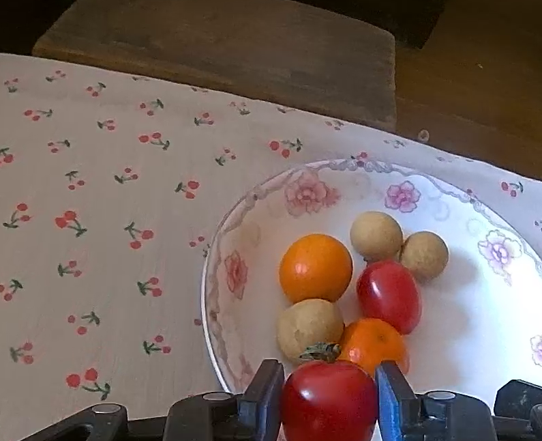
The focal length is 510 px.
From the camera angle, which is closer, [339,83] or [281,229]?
[281,229]

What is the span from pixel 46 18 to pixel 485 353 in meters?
0.573

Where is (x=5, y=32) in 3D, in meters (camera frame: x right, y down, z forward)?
(-0.274, -0.192, 0.446)

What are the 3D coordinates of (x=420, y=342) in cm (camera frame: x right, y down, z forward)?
(7.2, 5.9, 23.7)

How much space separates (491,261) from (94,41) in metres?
0.310

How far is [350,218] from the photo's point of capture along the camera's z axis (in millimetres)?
271

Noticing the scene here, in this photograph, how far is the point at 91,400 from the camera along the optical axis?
19.2 cm

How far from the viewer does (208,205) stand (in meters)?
0.277

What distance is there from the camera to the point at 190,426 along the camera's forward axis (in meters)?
0.090

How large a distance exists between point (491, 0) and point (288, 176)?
116.9cm

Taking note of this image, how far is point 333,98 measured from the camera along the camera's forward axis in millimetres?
359

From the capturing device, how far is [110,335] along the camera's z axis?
0.214 metres

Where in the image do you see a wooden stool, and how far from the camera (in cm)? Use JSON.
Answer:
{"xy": [228, 41], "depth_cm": 37.8}

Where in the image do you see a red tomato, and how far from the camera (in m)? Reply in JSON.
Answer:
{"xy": [328, 424], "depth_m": 0.131}

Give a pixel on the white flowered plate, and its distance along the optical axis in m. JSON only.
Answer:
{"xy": [507, 287], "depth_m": 0.256}

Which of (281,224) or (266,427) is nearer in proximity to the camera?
(266,427)

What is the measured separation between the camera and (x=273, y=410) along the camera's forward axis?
11.6cm

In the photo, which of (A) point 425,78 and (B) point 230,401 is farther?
(A) point 425,78

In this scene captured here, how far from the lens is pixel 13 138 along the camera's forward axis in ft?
0.909

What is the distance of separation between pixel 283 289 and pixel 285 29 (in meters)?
0.259
